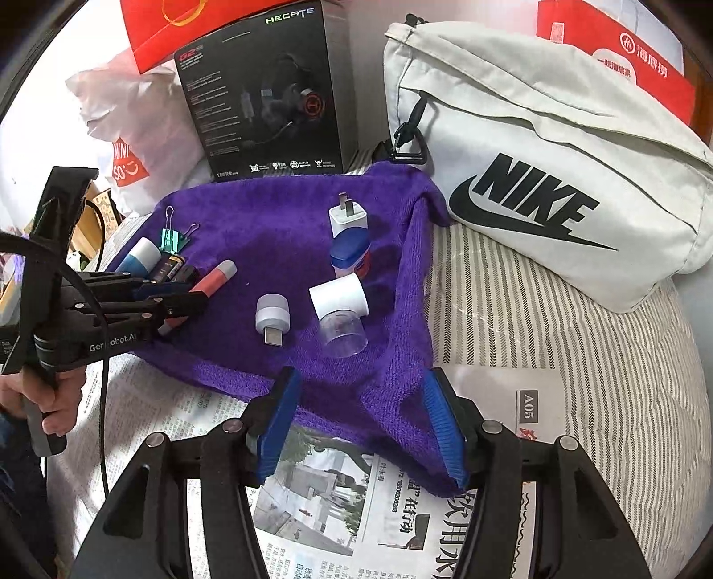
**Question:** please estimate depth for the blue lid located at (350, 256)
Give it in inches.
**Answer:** It's 6.9 inches away.

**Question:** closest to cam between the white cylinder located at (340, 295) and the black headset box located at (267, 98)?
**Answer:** The white cylinder sits closer.

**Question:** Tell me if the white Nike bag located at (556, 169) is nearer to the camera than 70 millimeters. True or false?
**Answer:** false

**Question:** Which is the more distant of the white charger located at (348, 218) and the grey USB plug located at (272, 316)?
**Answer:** The white charger.

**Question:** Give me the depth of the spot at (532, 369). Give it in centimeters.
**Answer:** Estimated at 14.7 centimeters.

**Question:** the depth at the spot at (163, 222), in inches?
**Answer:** About 10.7 inches.

